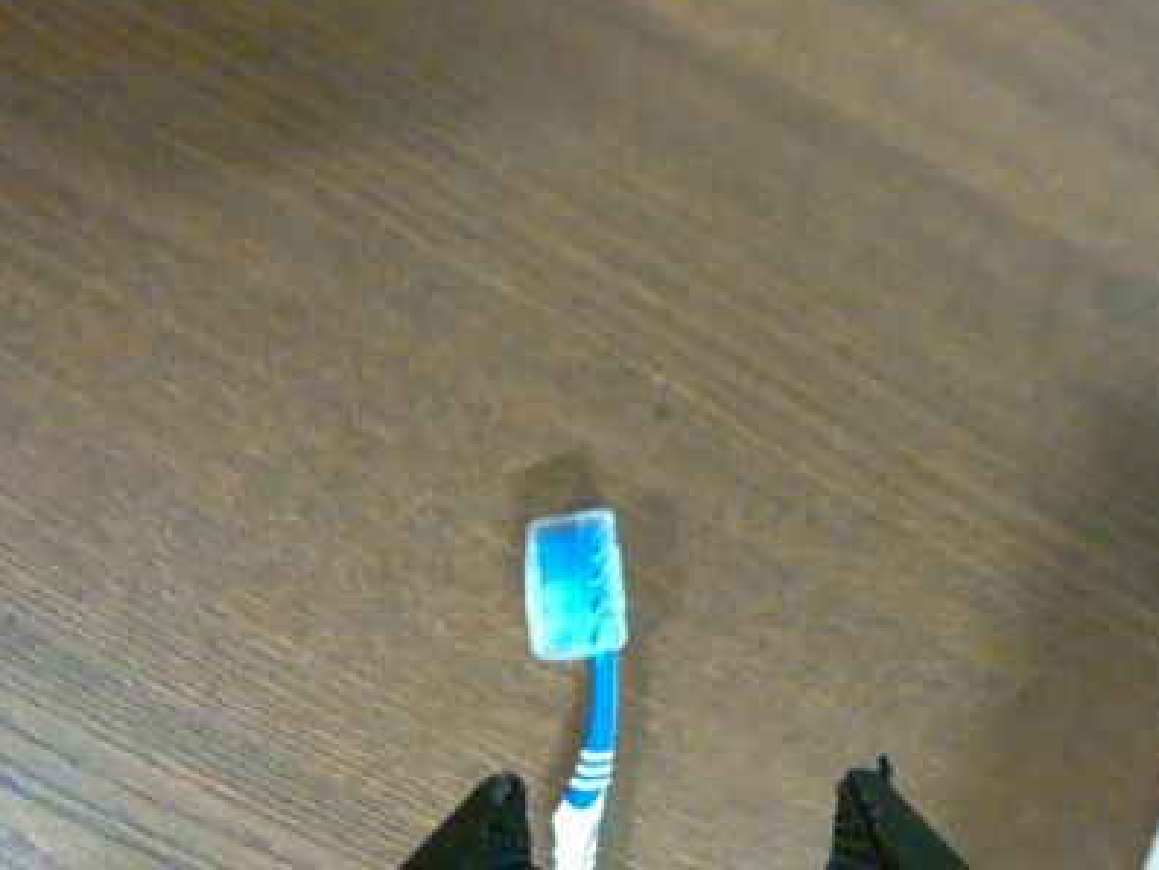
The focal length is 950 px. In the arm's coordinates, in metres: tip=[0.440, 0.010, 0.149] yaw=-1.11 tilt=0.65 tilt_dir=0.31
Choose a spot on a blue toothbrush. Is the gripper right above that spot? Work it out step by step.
Blue toothbrush: at (576, 561)
Going straight down, the gripper lands at: (617, 724)
Gap right in the picture ≈ -0.011 m
Gap up in the picture ≈ 0.040 m
Picture right, in the arm's axes = (cos(yaw), sin(yaw)) = (cos(-1.11), sin(-1.11)) = (0.445, -0.896)
Picture up, in the arm's axes = (-sin(yaw), cos(yaw)) = (0.896, 0.445)
Move = gap right × picture right + gap up × picture up = -0.011 × (0.445, -0.896) + 0.040 × (0.896, 0.445) = (0.031, 0.028) m
Goal = tip + move = (0.440, 0.010) + (0.031, 0.028) = (0.471, 0.038) m
Distance to move = √(0.031² + 0.028²) = 0.042 m
Lined up (within 0.02 m)? 0.042 ≥ 0.02, so no
